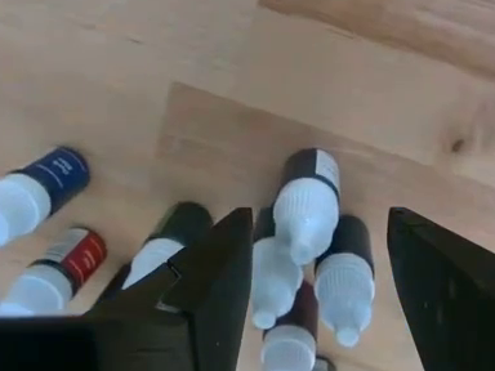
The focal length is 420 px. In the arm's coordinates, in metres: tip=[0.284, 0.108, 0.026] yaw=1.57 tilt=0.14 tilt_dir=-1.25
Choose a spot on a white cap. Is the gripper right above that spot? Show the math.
White cap: at (344, 284)
Where the gripper would land: (328, 229)
Offset right in the picture ~ 0.005 m
Offset up in the picture ~ -0.017 m
Picture right, in the arm's axes = (cos(yaw), sin(yaw)) = (cos(1.57), sin(1.57)) = (0.001, 1.000)
Picture up, in the arm's axes = (-sin(yaw), cos(yaw)) = (-1.000, 0.001)
Move = offset right * picture right + offset up * picture up = 0.005 * (0.001, 1.000) + (-0.017) * (-1.000, 0.001) = (0.017, 0.005) m
New position = tip + move = (0.284, 0.108) + (0.017, 0.005) = (0.301, 0.113) m
Length of the move = sqrt(0.017**2 + 0.005**2) = 0.018 m
Lined up (within 0.02 m)? 0.018 < 0.02, so yes
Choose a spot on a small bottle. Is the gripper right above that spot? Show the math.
Small bottle: at (21, 199)
Where the gripper would land: (328, 229)
Offset right in the picture ~ -0.089 m
Offset up in the picture ~ 0.002 m
Picture right, in the arm's axes = (cos(yaw), sin(yaw)) = (cos(1.57), sin(1.57)) = (0.001, 1.000)
Picture up, in the arm's axes = (-sin(yaw), cos(yaw)) = (-1.000, 0.001)
Move = offset right * picture right + offset up * picture up = -0.089 * (0.001, 1.000) + 0.002 * (-1.000, 0.001) = (-0.002, -0.089) m
New position = tip + move = (0.284, 0.108) + (-0.002, -0.089) = (0.282, 0.019) m
Length of the move = sqrt((-0.002)**2 + (-0.089)**2) = 0.089 m
Lined up (within 0.02 m)? 0.089 >= 0.02, so no
